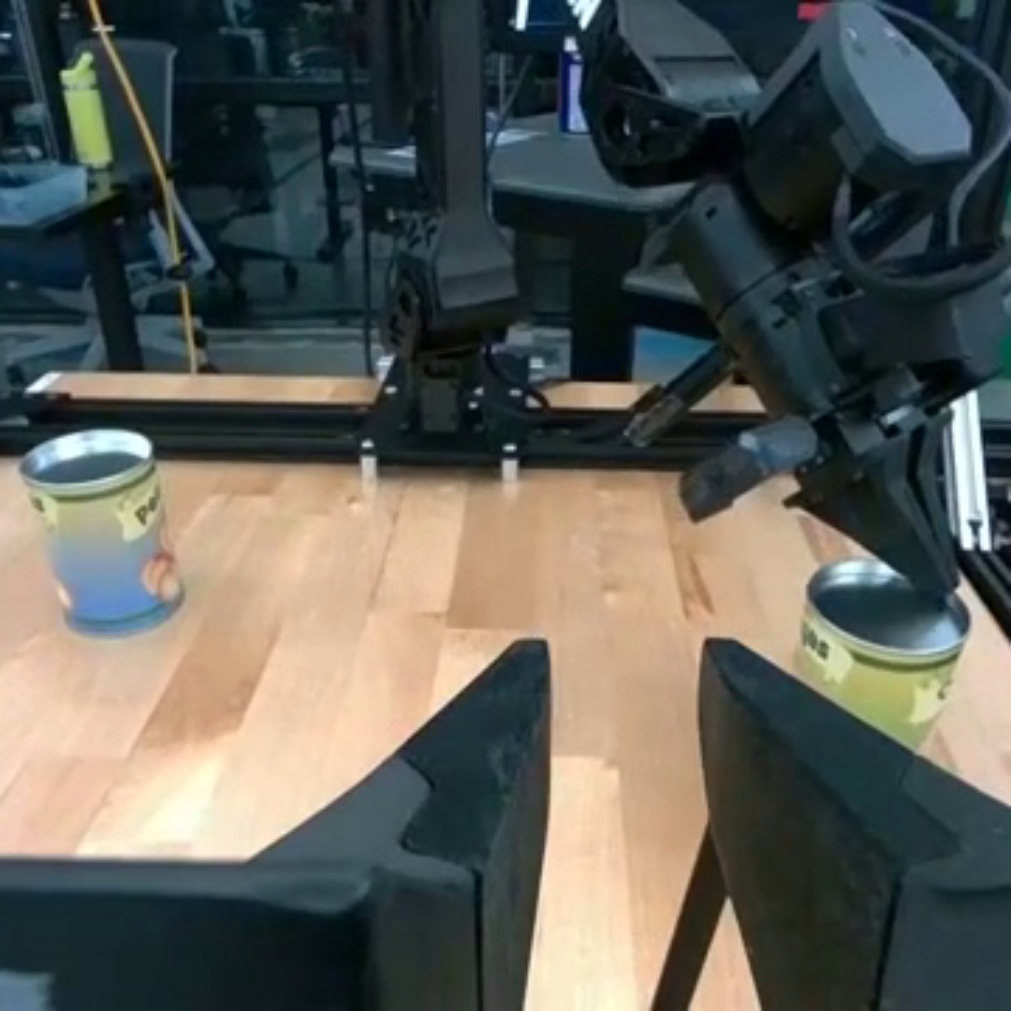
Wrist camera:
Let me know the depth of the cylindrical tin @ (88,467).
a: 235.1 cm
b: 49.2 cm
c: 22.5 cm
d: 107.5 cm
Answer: b
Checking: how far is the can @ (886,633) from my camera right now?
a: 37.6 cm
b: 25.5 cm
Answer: a
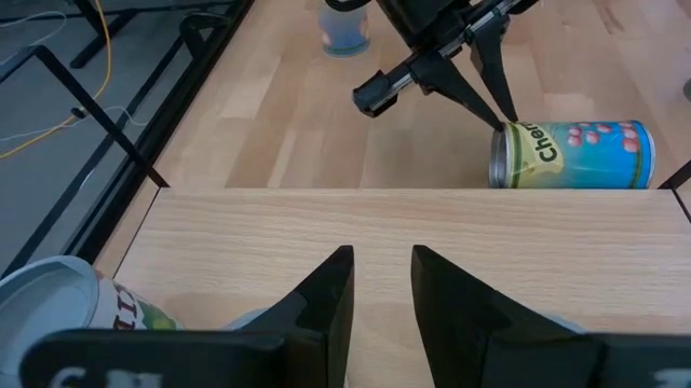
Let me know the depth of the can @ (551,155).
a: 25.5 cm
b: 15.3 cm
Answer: a
